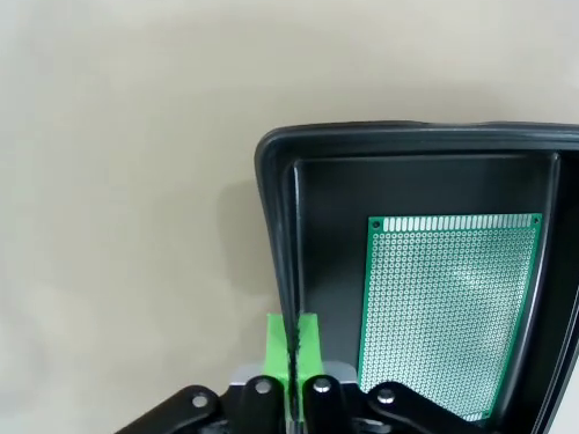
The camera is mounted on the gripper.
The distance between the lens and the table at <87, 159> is 15 cm.
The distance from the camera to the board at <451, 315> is 17 cm.
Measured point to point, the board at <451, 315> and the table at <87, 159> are 17 cm apart.
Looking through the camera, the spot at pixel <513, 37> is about 14 cm away.
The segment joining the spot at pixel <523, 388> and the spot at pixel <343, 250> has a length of 13 cm.
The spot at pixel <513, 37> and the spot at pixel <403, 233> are 9 cm apart.
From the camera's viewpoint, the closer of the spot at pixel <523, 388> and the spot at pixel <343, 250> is the spot at pixel <343, 250>.
